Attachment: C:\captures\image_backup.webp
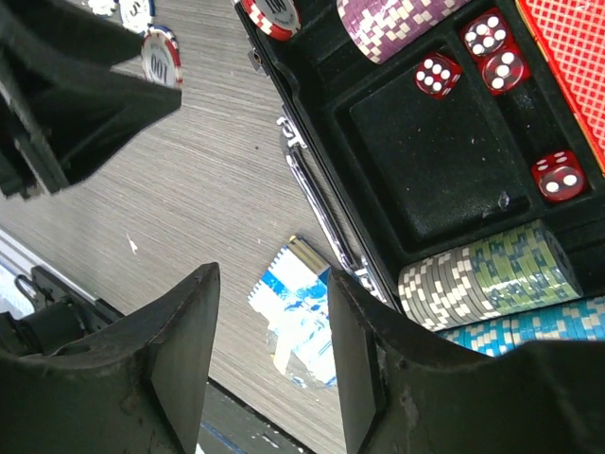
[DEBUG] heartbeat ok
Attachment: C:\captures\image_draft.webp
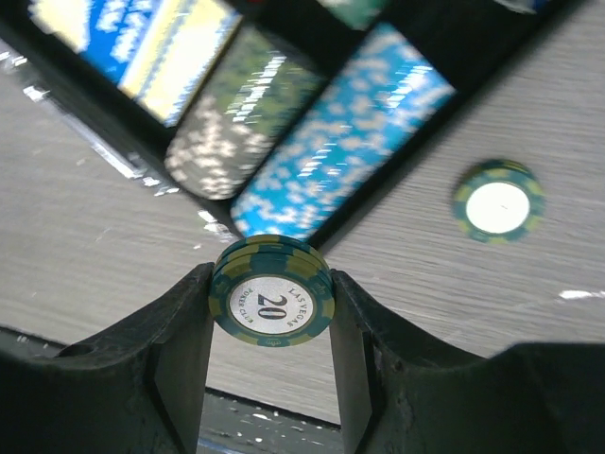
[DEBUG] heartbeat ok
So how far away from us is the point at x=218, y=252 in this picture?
Approx. 26.7 cm
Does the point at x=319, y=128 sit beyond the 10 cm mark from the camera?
Yes
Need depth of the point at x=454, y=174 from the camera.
Approx. 21.4 cm
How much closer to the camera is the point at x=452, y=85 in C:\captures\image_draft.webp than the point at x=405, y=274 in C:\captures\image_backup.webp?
5.6 cm
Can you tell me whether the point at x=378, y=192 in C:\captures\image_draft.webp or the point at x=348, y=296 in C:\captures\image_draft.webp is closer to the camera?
The point at x=348, y=296 in C:\captures\image_draft.webp
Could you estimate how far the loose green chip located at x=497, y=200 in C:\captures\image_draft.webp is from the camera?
Approx. 20.5 cm
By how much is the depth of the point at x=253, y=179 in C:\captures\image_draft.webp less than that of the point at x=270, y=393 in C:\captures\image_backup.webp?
17.1 cm
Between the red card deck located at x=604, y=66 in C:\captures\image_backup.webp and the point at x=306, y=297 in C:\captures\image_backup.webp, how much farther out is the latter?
Approx. 11.9 cm
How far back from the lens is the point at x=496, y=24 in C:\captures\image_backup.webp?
Approx. 18.5 cm
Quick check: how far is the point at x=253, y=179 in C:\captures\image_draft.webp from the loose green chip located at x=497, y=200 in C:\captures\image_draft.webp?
Approx. 12.0 cm
